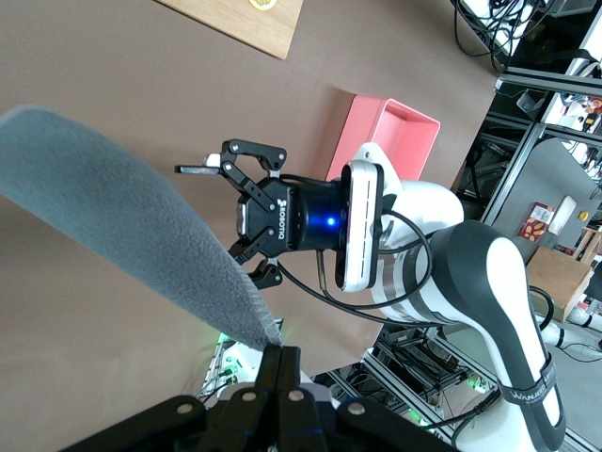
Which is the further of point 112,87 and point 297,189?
point 112,87

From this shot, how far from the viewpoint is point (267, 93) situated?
0.712m

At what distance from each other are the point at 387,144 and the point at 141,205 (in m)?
0.919

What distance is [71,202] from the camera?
0.500 feet

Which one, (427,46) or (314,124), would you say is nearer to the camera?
(314,124)

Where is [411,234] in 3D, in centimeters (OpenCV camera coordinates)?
(12.0, 0.4, 40.6)

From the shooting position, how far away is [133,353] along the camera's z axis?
0.779 metres

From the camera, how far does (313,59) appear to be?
0.744m

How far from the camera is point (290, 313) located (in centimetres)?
108.5

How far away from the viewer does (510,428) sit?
406 mm

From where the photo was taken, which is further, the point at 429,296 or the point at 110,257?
the point at 429,296

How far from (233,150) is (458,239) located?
9.22 inches

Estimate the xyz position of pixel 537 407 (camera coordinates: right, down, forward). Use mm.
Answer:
(248, 188, 383)

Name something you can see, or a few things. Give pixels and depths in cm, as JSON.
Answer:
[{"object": "grey cloth", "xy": [123, 206], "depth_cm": 15.6}]

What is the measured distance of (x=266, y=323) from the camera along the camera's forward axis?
15.9cm

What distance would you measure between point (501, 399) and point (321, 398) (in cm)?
39.9

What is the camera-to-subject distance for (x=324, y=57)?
76.0 centimetres

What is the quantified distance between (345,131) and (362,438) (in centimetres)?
83.7
